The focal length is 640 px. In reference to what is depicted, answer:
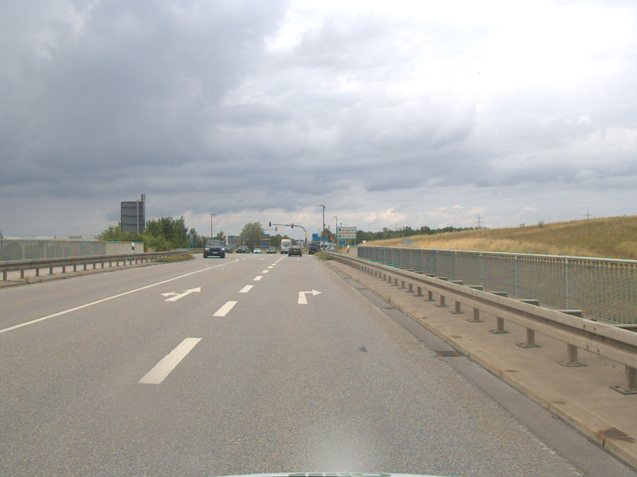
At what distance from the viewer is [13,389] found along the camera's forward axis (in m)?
6.53

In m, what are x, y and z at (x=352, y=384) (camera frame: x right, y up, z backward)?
(0.37, -1.52, -7.04)

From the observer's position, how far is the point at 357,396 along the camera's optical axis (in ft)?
21.0

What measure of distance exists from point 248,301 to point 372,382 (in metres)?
10.1

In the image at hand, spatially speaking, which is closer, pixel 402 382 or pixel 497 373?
pixel 402 382

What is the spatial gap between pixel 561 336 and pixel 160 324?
7303 millimetres

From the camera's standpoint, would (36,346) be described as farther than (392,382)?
Yes

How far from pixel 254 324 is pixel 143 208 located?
169 feet

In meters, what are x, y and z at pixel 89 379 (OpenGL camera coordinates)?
(-2.54, -1.49, -7.08)

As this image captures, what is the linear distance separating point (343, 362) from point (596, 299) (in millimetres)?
3668

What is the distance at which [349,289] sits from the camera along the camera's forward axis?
2149 cm

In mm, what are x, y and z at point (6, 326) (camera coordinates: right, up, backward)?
(-5519, -1483, -11292)

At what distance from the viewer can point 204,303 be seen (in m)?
15.9

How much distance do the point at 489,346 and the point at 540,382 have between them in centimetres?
228

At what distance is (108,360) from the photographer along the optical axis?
8160mm

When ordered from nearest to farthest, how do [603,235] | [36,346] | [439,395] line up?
[439,395] < [36,346] < [603,235]

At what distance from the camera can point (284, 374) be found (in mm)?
7472

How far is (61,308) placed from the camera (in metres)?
14.5

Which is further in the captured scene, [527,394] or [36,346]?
[36,346]

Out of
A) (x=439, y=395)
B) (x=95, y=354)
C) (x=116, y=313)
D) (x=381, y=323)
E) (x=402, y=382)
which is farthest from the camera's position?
(x=116, y=313)

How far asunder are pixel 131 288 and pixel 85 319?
8.54 metres

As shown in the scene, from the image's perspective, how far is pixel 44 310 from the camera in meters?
14.1

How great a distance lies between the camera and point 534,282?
1131 cm
